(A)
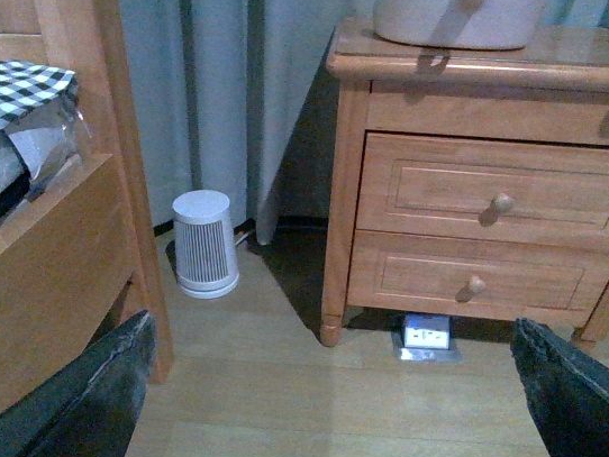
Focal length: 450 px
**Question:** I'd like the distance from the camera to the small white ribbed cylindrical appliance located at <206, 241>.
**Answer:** Roughly 87.5 centimetres from the viewpoint.

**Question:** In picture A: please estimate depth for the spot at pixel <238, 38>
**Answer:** Roughly 84.7 centimetres.

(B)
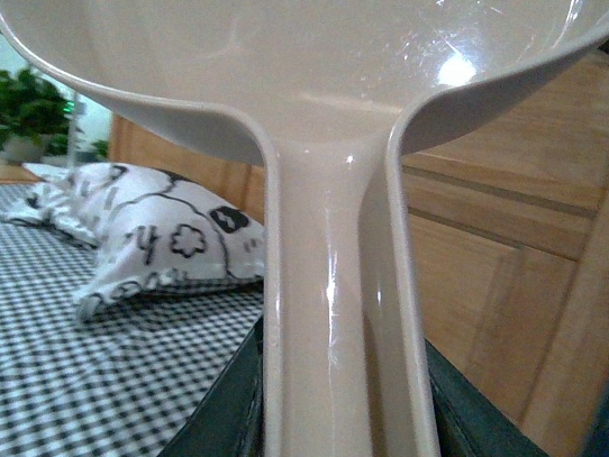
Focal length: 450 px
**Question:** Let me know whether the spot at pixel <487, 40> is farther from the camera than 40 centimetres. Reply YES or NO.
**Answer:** NO

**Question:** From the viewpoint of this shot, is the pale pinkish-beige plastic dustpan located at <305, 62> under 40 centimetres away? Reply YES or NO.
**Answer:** YES

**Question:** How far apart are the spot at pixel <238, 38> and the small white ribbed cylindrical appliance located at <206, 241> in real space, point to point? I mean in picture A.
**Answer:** I'd say 39.2 centimetres.

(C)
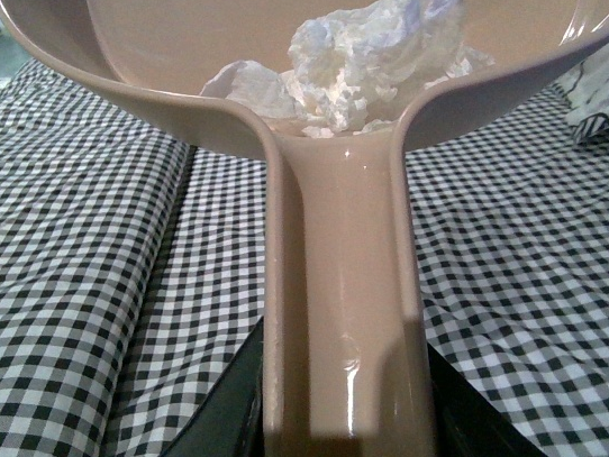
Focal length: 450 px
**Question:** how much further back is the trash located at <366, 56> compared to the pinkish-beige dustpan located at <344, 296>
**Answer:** Estimated 4.0 centimetres.

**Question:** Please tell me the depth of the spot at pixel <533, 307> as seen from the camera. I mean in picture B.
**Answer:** That's 56.2 centimetres.

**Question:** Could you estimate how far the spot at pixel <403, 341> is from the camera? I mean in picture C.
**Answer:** The spot at pixel <403, 341> sits about 8.0 centimetres away.

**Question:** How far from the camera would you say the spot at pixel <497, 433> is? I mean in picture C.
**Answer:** The camera is 6.8 centimetres from the spot at pixel <497, 433>.

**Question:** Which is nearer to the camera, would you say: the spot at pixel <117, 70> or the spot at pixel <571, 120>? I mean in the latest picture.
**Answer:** The spot at pixel <117, 70> is closer.

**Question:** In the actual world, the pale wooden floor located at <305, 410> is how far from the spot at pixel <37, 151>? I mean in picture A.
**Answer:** approx 52.7 centimetres

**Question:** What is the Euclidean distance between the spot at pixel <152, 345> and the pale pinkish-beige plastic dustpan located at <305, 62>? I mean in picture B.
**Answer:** About 56.7 centimetres apart.

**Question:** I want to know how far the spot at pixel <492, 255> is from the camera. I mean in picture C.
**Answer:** Around 52.2 centimetres.

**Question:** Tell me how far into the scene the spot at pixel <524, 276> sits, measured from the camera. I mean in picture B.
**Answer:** It's about 57.3 centimetres away.

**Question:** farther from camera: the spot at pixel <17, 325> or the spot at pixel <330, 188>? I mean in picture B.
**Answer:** The spot at pixel <17, 325>, it's more distant.

